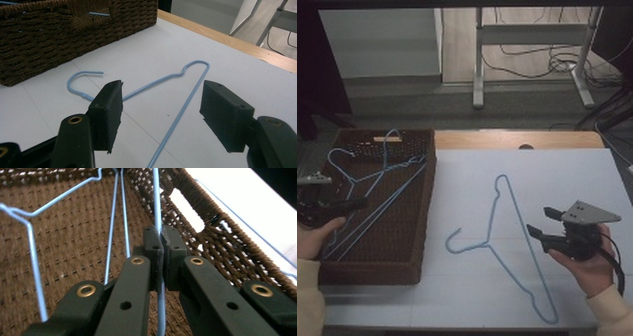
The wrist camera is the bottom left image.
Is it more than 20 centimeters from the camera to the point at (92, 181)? Yes.
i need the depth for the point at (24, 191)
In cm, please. 23.3 centimeters, roughly.
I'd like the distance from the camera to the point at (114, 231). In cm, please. Around 25.1 centimeters.
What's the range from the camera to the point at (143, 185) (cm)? About 27.9 centimeters.
